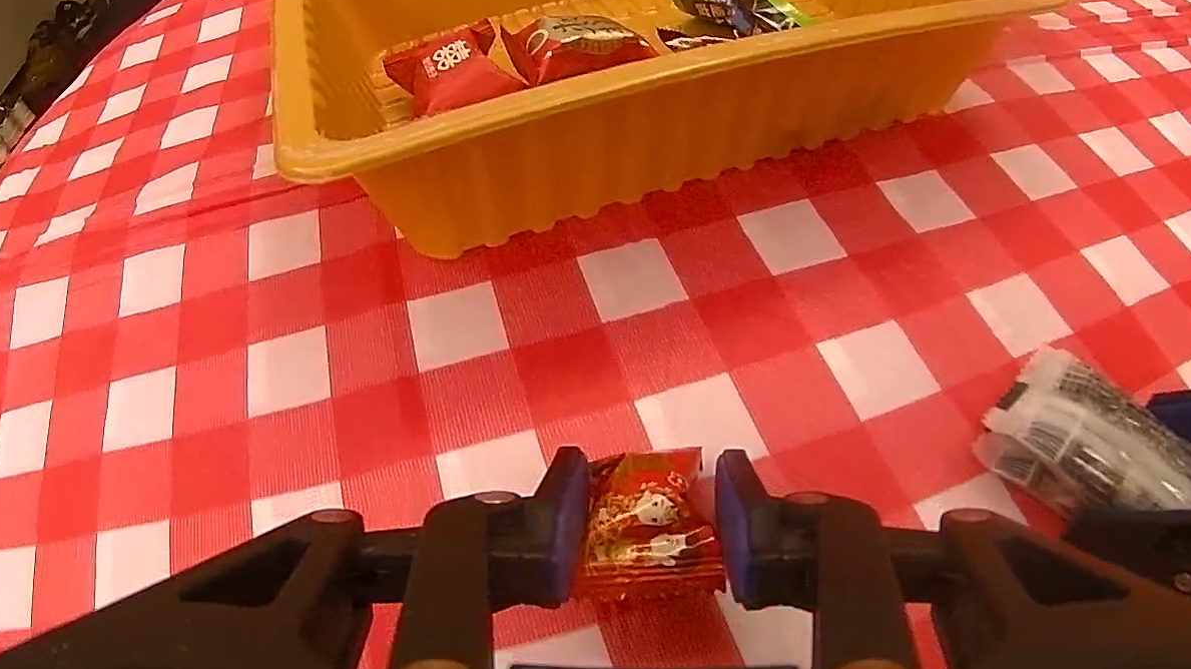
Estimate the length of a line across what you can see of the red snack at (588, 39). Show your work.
Real span ≈ 4.5 cm
Edges: (512, 58), (629, 29)
Span in pixels = √((629 - 512)² + (58 - 29)²) = 121 px
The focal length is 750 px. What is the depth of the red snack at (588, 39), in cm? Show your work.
Depth = focal length · real span / span in pixels = 750 · 4.5 / 121 = 27.9 cm
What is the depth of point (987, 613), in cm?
7.0
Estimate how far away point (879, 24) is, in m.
0.209
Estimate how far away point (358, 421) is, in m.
0.196
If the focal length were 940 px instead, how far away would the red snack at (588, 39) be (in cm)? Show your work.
Depth = focal length · real span / span in pixels = 940 · 4.5 / 121 = 35.0 cm
